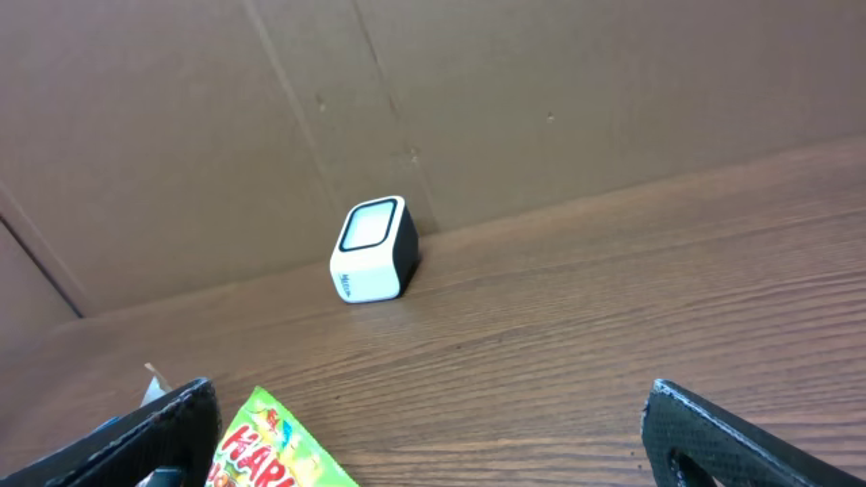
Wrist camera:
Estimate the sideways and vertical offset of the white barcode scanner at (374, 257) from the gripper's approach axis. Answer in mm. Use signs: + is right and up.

(-67, -160)

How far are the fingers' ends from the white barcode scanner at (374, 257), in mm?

427

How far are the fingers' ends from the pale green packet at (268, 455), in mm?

278

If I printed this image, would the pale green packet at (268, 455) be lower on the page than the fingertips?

yes

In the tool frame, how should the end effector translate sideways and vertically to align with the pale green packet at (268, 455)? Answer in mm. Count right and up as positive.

(-118, -202)

